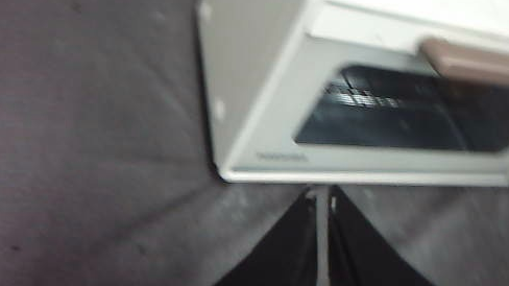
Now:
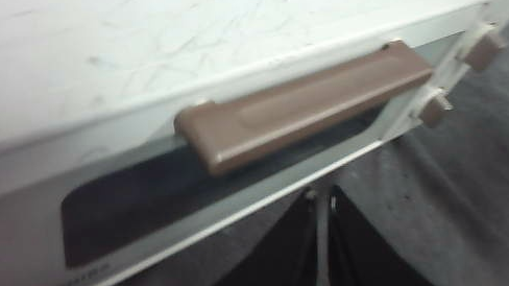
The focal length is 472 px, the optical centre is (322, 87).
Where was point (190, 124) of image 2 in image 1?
[430, 43]
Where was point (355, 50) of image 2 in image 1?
out of view
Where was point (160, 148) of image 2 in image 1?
[398, 62]
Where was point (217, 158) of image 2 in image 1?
[448, 62]
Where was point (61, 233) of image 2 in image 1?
[316, 99]
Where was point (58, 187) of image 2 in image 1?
[345, 56]
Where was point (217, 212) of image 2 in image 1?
[378, 163]
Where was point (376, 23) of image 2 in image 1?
out of view
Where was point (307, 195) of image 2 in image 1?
on the gripper
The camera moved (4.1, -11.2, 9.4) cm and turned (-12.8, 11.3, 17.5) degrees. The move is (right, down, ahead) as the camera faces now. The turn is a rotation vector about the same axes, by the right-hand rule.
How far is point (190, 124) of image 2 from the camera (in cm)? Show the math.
Same point in image 1: (430, 43)
Lens distortion: small
With the camera's turn undone = (430, 43) rotated by (12.8, -11.3, -17.5) degrees = (304, -82)
Parallax in y = -82 - 124 = -206 px
Pixels from centre = -82 - 87 = -169 px
Depth = (focal length * move down - pixels from centre * move ahead) / parallax = (472 * (-11.2) - (-169) * 9.4) / (-206) = (-5286.4 - (-1588.6)) / (-206) = -3697.8 / (-206) = 18.0 cm
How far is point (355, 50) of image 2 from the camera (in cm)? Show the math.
Same point in image 1: out of view, so can't triangulate
Estimated depth: about 23.8 cm
